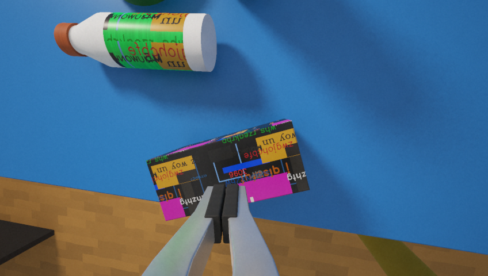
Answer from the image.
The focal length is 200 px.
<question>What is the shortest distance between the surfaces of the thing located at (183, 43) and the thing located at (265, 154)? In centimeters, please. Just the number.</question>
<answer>6.2</answer>
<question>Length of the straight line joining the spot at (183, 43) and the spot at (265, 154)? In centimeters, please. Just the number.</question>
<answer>11.1</answer>
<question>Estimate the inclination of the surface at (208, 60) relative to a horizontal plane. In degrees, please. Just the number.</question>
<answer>90</answer>
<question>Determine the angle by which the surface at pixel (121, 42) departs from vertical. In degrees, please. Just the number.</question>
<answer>70</answer>
